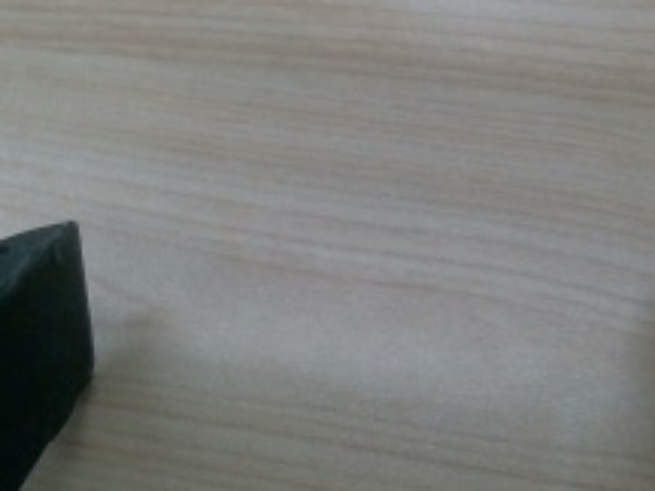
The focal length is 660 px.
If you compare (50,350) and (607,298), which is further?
(607,298)

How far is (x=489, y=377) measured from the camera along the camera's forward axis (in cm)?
9.9

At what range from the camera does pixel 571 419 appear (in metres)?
0.096

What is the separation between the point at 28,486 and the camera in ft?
0.309

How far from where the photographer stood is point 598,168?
113mm

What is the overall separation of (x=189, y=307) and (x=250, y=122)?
36mm

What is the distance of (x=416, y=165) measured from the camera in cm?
11.4

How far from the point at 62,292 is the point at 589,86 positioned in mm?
97

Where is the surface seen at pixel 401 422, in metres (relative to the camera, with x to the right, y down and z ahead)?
(0.011, 0.026, 0.097)

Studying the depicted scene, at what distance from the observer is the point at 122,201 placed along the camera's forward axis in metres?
0.113

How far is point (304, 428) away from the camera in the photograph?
3.81 inches

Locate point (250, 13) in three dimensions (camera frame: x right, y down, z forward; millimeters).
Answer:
(-15, -47, 130)

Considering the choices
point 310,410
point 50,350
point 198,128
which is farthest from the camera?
point 198,128

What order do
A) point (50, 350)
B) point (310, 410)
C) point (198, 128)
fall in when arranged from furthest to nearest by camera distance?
1. point (198, 128)
2. point (310, 410)
3. point (50, 350)

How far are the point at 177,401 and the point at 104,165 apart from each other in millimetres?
44

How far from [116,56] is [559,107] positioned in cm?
8.5

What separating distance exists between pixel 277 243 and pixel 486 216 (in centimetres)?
3.5

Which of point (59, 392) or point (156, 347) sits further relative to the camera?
point (156, 347)

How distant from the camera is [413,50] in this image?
4.91 inches

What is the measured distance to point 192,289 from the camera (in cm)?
10.6

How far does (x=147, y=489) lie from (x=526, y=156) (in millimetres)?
81

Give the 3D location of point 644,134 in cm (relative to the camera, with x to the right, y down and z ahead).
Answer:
(5.7, -2.0, 11.6)

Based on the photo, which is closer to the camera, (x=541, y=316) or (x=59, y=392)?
(x=59, y=392)
